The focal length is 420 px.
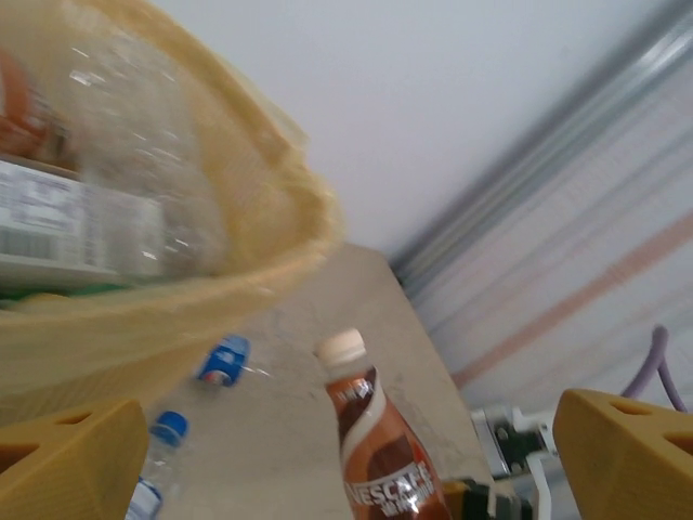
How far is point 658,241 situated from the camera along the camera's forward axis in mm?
679

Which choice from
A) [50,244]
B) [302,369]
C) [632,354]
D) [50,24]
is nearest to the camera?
[50,244]

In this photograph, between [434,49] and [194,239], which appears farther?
[434,49]

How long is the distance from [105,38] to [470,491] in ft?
1.321

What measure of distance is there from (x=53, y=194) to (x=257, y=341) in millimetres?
376

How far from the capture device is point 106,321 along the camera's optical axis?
12.4 centimetres

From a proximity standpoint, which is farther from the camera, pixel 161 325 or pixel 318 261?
pixel 318 261

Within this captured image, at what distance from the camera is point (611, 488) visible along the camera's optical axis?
7.4 cm

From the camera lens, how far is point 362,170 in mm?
767

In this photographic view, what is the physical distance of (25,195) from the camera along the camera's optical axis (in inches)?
8.34

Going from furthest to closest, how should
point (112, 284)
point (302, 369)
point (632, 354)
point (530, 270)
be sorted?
1. point (530, 270)
2. point (632, 354)
3. point (302, 369)
4. point (112, 284)

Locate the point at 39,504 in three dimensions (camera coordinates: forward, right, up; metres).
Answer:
(0.065, -0.047, -0.039)

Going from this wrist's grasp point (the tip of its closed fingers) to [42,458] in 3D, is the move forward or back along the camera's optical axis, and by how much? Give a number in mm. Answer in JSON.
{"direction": "back", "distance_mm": 27}

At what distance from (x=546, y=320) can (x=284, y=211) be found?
67.8 centimetres

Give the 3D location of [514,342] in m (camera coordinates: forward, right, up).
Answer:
(0.815, 0.335, -0.166)

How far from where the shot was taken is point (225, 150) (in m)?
0.305

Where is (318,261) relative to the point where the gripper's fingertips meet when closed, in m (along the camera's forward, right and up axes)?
(0.123, -0.013, 0.032)

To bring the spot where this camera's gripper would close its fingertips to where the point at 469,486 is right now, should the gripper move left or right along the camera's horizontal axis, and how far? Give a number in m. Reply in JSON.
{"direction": "right", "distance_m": 0.090}

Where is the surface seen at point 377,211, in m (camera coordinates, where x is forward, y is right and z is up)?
(0.878, 0.073, 0.094)

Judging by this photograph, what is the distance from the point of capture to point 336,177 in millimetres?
755

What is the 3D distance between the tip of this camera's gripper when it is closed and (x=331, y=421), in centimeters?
49.8

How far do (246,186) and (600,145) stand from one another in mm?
725

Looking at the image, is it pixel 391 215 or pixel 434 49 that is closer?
pixel 434 49

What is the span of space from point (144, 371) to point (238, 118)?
0.604 feet

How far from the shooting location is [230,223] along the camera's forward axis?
30.5 cm

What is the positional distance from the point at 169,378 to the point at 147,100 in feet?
0.509

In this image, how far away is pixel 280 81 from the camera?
57.5 centimetres
